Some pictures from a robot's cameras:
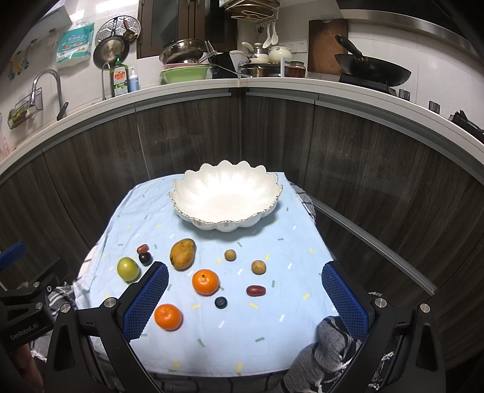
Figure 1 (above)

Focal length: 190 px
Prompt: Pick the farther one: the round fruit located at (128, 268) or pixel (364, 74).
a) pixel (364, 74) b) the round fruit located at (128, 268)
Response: a

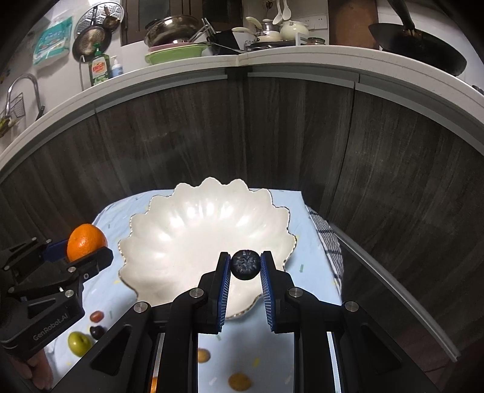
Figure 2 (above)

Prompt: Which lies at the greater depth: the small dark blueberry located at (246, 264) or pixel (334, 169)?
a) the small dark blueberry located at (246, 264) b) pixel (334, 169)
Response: b

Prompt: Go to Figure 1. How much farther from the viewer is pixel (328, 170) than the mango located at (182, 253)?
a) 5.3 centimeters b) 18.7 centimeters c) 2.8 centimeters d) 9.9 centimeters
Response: b

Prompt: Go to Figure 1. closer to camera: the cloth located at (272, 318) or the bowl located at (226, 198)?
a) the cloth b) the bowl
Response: a

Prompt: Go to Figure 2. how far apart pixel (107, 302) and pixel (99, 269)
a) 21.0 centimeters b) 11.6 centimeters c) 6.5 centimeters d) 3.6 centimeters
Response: a

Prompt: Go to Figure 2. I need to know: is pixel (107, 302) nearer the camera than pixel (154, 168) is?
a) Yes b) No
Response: a

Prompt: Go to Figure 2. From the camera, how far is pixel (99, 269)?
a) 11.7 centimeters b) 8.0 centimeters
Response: a

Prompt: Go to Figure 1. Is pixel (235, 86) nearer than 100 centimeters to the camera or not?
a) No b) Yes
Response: b

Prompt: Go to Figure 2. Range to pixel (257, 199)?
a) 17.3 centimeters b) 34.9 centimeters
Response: b

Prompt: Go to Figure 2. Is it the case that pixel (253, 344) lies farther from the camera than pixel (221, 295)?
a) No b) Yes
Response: b

